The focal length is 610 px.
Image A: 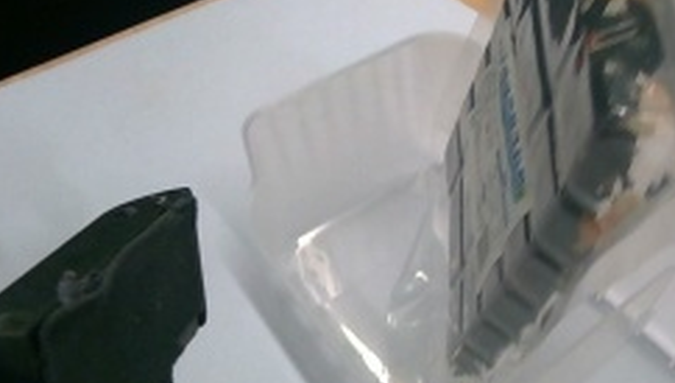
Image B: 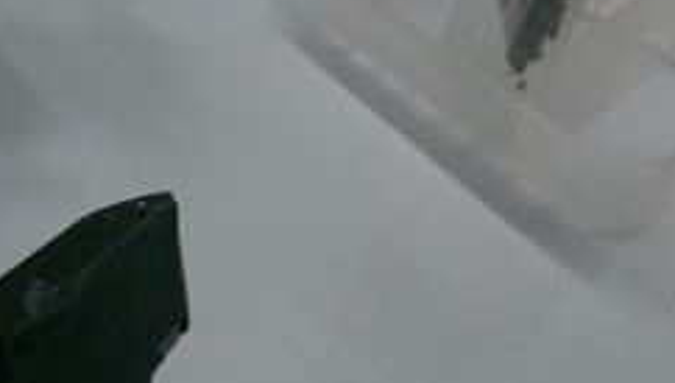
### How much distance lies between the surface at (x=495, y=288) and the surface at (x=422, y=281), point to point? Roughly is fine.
29 millimeters

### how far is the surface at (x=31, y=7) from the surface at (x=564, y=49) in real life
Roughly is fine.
330 millimeters

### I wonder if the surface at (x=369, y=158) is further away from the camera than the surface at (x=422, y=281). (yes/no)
yes

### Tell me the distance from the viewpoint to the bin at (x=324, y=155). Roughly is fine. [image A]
329 millimeters

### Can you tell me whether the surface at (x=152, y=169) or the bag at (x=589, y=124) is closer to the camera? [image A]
the bag at (x=589, y=124)

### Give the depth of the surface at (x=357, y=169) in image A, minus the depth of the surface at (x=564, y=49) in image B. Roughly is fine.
111 millimeters

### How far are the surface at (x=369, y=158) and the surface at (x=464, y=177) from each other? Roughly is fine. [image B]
46 millimeters

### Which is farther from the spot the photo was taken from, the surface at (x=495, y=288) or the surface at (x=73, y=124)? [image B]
the surface at (x=73, y=124)

